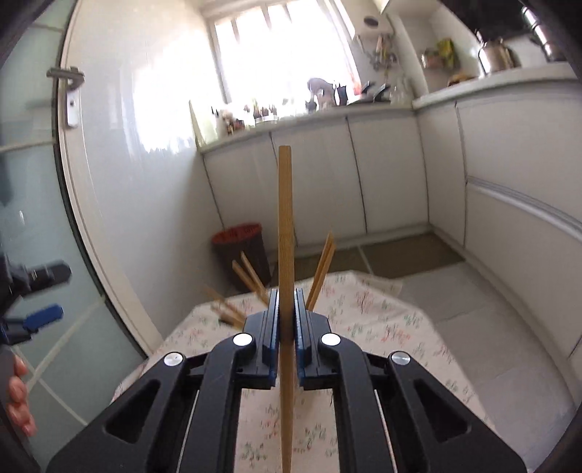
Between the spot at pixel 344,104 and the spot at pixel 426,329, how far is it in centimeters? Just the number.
145.4
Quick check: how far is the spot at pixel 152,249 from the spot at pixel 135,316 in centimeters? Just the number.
32.0
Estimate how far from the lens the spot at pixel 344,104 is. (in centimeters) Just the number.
129.3
